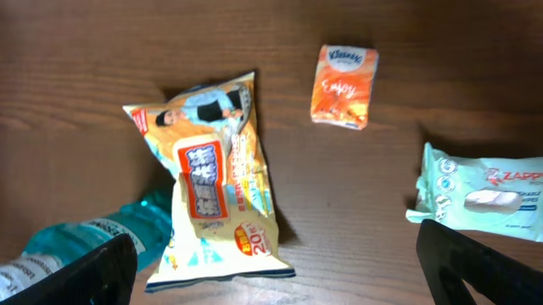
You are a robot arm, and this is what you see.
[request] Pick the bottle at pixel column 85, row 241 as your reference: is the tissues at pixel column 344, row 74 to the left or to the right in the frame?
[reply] right
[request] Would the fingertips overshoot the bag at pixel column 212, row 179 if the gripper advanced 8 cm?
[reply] no
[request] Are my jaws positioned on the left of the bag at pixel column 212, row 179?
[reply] no
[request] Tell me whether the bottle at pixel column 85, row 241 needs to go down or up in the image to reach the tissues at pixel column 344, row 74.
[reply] up
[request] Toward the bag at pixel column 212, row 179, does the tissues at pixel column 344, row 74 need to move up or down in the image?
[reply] down
